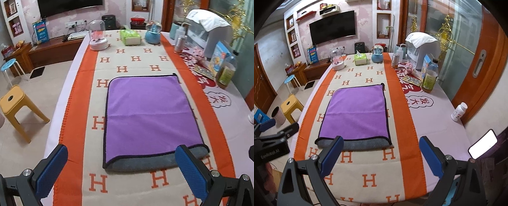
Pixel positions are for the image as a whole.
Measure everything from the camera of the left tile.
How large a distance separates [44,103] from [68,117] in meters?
1.306

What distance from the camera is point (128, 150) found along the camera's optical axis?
0.314m

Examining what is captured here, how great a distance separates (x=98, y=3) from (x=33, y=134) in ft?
6.718

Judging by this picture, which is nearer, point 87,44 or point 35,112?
point 87,44

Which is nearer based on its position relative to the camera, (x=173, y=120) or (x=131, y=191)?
(x=131, y=191)

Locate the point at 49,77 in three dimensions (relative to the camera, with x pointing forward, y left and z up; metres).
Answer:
(1.692, 1.185, 0.416)

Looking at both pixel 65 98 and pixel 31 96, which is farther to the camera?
pixel 31 96

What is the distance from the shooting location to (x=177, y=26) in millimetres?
722

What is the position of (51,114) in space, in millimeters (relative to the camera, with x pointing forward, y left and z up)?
(1275, 849, -117)

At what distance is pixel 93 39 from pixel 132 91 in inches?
16.45

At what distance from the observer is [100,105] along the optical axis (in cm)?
41.2

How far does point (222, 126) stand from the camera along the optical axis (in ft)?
1.197

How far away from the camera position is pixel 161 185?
257 mm

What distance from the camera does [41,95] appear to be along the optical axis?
4.774 feet

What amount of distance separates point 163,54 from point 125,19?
65.56 inches

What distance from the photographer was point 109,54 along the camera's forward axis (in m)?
0.630

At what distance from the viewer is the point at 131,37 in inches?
25.93

